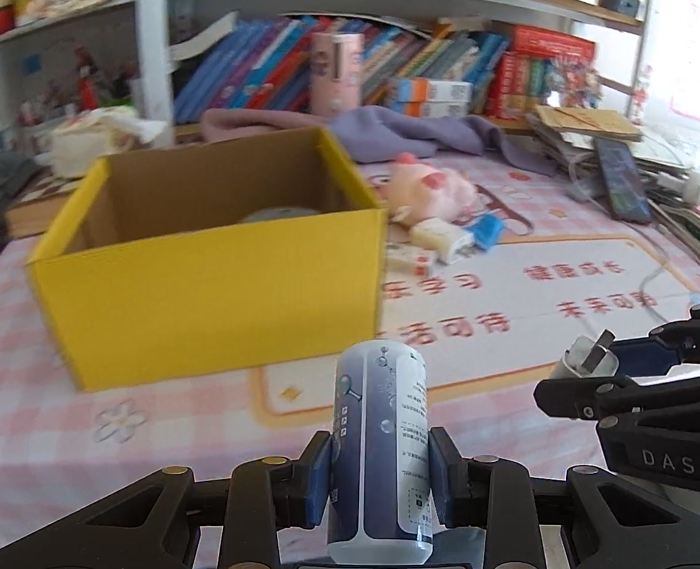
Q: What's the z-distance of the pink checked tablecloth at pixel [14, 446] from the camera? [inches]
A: 10.0 inches
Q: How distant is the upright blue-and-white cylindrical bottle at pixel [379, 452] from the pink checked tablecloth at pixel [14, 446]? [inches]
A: 11.8 inches
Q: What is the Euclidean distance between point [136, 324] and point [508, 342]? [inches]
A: 11.3 inches
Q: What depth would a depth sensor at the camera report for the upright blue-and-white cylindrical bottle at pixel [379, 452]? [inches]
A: 4.8 inches
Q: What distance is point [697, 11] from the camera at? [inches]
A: 36.1 inches
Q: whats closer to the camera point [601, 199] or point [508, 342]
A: Point [508, 342]
